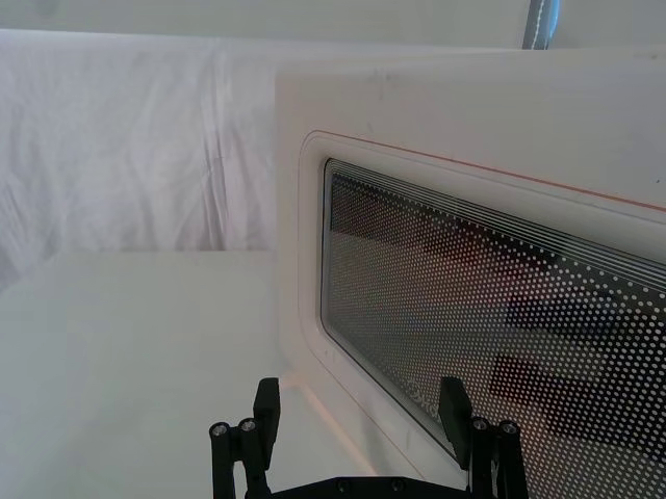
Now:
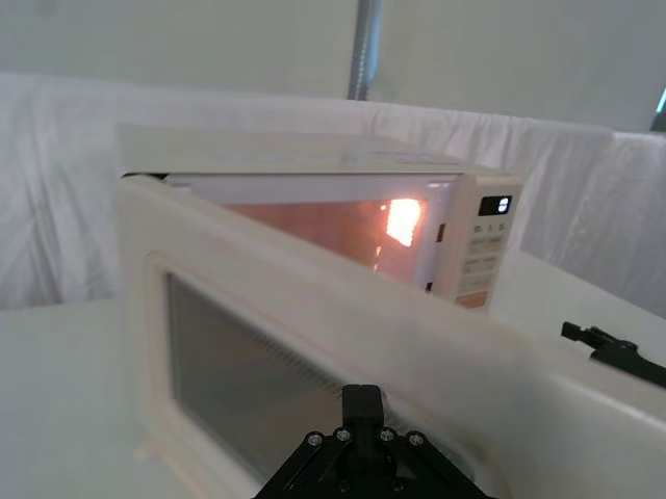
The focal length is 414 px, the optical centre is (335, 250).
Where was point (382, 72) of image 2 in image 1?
[564, 29]
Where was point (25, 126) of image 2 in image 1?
[208, 84]
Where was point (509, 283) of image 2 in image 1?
out of view
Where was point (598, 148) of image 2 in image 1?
out of view
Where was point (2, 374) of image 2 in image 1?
[172, 298]
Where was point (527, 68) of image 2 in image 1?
out of view
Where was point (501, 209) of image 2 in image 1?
out of view
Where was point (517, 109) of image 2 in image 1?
out of view
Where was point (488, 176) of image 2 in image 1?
out of view
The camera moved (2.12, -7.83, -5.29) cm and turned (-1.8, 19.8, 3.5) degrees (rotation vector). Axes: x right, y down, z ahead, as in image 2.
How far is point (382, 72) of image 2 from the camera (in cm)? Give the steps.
In image 1: (564, 29)
Lens distortion: small
Without the rotation = (564, 29) rotated by (1.8, -19.8, -3.5) degrees = (392, 29)
Disparity in y = 29 - 72 = -43 px
Pixels from centre = 29 - 250 = -221 px
Depth = (focal length * move down - pixels from centre * move ahead) / disparity = (414 * (-7.83) - (-221) * (-5.29)) / (-43) = (-3241.62 - 1169.09) / (-43) = -4410.71 / (-43) = 102.6 cm
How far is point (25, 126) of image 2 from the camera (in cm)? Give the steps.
In image 1: (208, 84)
Lens distortion: small
Without the rotation = (208, 84) rotated by (1.8, -19.8, -3.5) degrees = (7, 48)
Disparity in y = 48 - 126 = -78 px
Pixels from centre = 48 - 250 = -202 px
Depth = (focal length * move down - pixels from centre * move ahead) / disparity = (414 * (-7.83) - (-202) * (-5.29)) / (-78) = (-3241.62 - 1068.58) / (-78) = -4310.2 / (-78) = 55.3 cm
